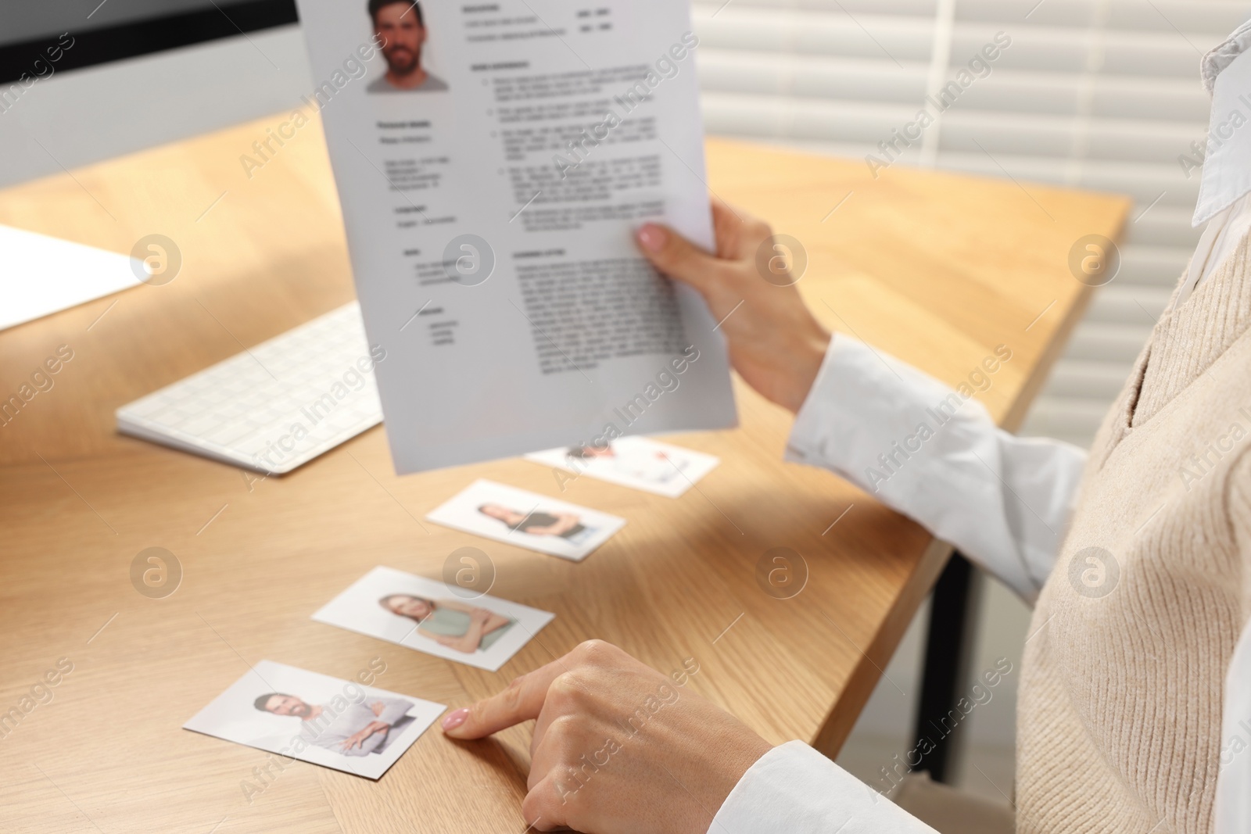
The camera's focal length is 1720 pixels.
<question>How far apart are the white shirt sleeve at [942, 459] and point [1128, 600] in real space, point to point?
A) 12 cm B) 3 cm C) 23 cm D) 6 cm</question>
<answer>C)</answer>
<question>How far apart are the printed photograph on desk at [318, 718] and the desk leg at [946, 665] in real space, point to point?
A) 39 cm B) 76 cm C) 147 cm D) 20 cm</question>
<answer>B)</answer>
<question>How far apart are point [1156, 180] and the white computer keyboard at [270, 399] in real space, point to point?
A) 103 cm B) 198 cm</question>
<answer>A)</answer>
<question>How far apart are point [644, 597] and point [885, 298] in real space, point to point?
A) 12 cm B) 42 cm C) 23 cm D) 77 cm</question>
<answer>B)</answer>
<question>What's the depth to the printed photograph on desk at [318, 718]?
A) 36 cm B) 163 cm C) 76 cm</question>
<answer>C)</answer>
